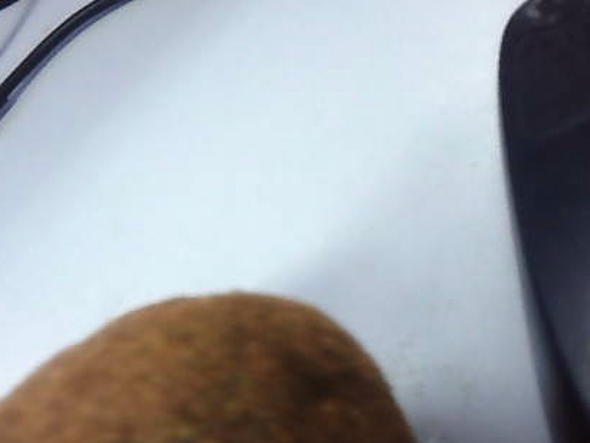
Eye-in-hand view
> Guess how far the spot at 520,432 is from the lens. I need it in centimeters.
~9.9 centimeters.
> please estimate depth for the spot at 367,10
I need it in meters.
~0.156 meters.
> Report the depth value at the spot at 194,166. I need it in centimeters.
~15.7 centimeters.
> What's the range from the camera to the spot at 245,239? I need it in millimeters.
~139 millimeters.
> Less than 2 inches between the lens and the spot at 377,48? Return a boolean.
False
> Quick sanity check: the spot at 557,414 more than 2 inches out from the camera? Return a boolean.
True
